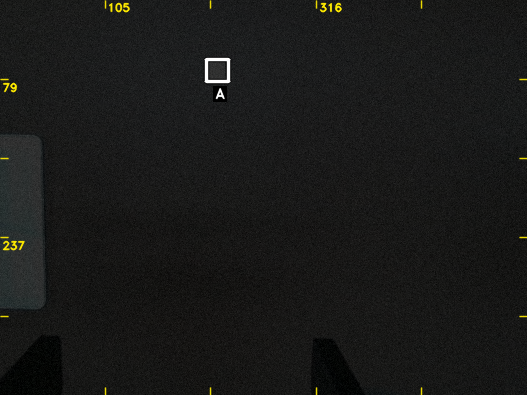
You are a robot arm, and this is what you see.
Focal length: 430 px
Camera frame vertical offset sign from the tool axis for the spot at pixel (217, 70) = up
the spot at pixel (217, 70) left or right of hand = right
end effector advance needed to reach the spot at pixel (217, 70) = 0.409m
